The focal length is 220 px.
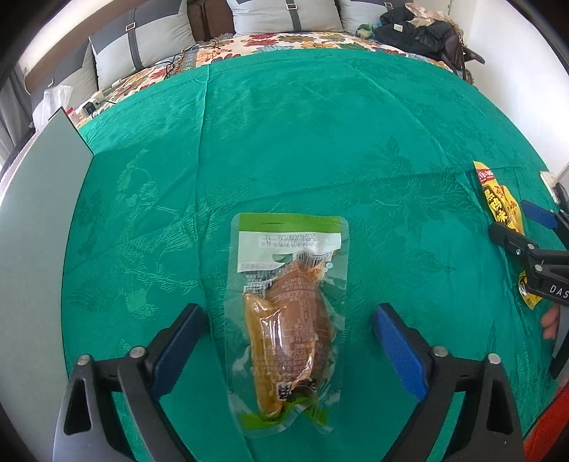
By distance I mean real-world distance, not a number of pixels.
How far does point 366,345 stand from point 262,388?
2.44 inches

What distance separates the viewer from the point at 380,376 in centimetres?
9.8

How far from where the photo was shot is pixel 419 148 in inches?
6.76

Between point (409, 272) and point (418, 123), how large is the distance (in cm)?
18.9

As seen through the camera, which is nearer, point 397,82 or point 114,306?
point 114,306

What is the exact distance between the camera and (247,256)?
5.10 inches

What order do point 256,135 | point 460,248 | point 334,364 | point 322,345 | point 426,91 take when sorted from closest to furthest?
point 322,345 < point 334,364 < point 460,248 < point 256,135 < point 426,91

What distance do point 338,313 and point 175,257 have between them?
10.7cm

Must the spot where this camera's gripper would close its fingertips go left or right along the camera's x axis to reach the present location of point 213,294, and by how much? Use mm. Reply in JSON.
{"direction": "left", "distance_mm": 43}

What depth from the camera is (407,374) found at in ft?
0.207

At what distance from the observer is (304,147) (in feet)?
0.555

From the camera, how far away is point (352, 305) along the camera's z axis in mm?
116

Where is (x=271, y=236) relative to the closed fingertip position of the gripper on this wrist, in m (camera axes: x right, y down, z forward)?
(-0.010, -0.039, 0.004)

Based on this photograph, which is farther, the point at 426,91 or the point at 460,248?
the point at 426,91

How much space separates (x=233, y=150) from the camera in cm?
17.1

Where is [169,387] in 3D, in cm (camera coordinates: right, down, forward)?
(-4.5, 5.5, 6.1)

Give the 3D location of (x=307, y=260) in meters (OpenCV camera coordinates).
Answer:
(0.012, 0.009, 0.128)

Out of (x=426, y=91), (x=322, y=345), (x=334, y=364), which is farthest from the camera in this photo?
(x=426, y=91)

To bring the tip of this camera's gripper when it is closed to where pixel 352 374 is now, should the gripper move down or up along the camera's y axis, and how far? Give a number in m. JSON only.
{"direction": "down", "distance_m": 0.035}

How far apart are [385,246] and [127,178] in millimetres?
236

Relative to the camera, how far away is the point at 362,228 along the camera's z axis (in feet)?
0.446

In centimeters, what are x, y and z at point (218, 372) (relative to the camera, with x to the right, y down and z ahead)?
(-3.8, 7.0, 10.1)

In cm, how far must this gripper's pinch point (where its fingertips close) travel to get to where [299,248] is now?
3.3

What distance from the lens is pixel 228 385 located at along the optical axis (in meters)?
0.098

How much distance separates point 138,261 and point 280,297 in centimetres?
11.1

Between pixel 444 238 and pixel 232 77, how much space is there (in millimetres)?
335

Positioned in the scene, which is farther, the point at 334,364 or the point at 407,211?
the point at 407,211
